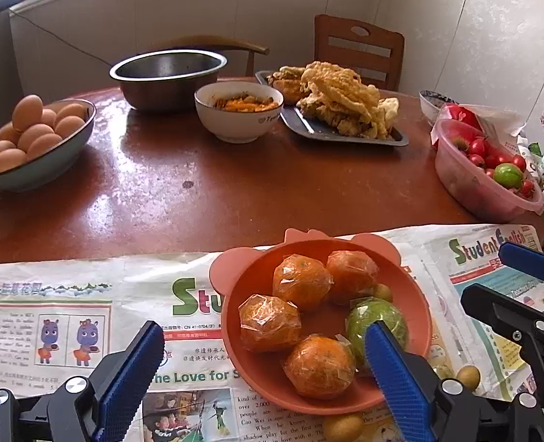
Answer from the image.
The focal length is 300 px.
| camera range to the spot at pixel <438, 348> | 0.209 meters. |
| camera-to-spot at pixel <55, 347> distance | 0.162 meters. |
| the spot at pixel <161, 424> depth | 0.145 meters. |
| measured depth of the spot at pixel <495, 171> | 0.337 meters. |
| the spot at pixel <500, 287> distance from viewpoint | 0.267 meters. |
